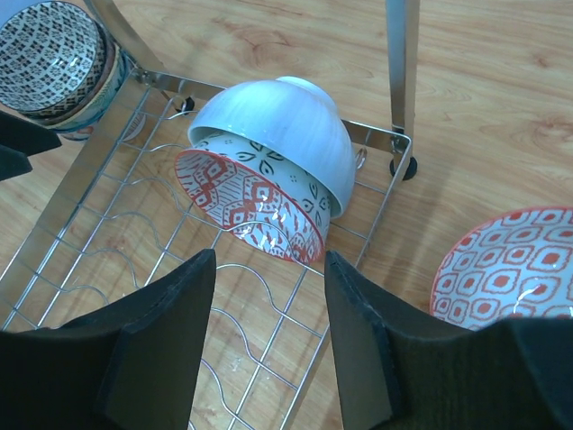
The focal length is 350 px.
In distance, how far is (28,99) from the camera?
31.9cm

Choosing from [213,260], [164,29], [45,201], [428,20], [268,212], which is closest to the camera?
[213,260]

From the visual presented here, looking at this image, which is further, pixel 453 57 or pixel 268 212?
pixel 453 57

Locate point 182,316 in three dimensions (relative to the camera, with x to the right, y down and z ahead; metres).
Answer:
(-0.030, 0.029, 0.101)

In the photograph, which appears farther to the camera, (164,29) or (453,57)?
(164,29)

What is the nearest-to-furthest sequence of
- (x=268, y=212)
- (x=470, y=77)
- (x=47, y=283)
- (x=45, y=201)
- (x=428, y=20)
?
(x=268, y=212) < (x=470, y=77) < (x=428, y=20) < (x=47, y=283) < (x=45, y=201)

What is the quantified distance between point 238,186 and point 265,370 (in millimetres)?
156

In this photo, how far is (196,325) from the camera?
117 mm

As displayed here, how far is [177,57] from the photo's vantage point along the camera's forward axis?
1.465 ft

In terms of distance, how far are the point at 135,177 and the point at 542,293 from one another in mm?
393

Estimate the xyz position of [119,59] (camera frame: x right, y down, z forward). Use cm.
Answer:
(-16.6, -15.4, 34.4)

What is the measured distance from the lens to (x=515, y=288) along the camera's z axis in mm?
224

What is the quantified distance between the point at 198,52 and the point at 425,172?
0.315 meters

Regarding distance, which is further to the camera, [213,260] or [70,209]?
[70,209]

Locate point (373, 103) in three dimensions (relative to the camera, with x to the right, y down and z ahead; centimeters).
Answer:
(8.6, -11.0, 34.4)

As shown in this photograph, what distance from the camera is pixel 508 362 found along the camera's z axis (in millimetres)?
35

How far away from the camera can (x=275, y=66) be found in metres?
0.395

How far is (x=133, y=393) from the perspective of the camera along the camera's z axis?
6.9 centimetres

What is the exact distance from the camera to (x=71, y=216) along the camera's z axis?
1.131 ft

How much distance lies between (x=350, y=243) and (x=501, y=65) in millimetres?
216

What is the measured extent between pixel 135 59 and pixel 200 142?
18.6 centimetres

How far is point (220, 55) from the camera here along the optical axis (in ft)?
1.395

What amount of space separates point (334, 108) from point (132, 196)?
10.52 inches
